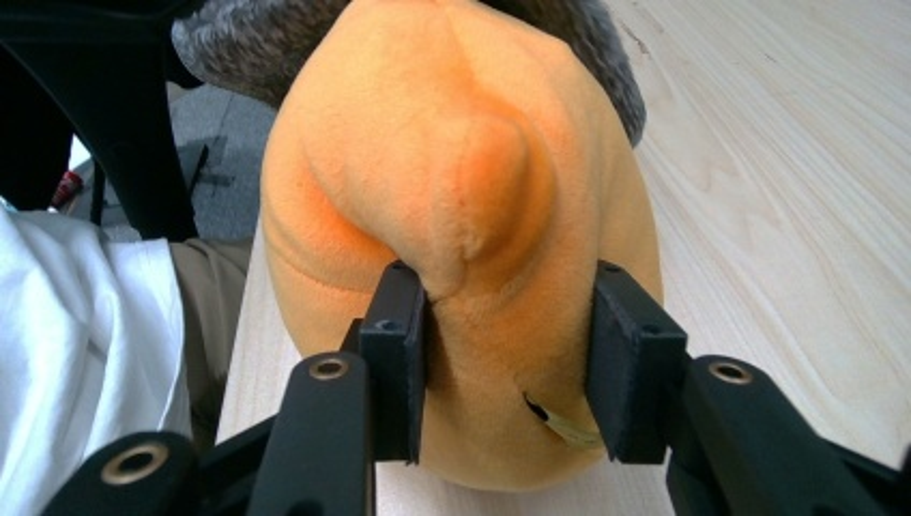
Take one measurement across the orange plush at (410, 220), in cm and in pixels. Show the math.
True span: about 7.2 cm
Opposite edges: (263, 164), (592, 291)
Apparent span = sqrt((592 - 263)^2 + (291 - 164)^2) = 353 px
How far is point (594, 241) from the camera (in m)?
0.088
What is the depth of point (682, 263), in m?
0.216
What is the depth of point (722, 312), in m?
0.198
